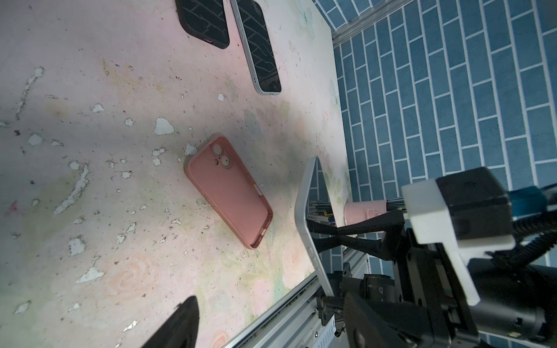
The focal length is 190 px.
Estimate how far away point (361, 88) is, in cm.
71.1
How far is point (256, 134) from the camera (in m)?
0.33
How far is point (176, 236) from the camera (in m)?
0.21
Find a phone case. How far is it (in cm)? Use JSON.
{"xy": [217, 173], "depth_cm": 25.7}
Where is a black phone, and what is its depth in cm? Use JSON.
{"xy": [202, 17], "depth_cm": 25.5}
